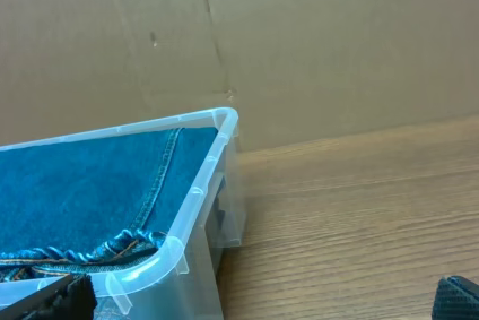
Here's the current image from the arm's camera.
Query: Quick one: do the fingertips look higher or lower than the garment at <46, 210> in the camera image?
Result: Lower
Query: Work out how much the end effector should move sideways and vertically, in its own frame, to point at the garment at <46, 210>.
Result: Left by 18.5 centimeters and down by 9.6 centimeters
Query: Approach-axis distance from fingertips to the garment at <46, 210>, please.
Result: 19.0 centimeters
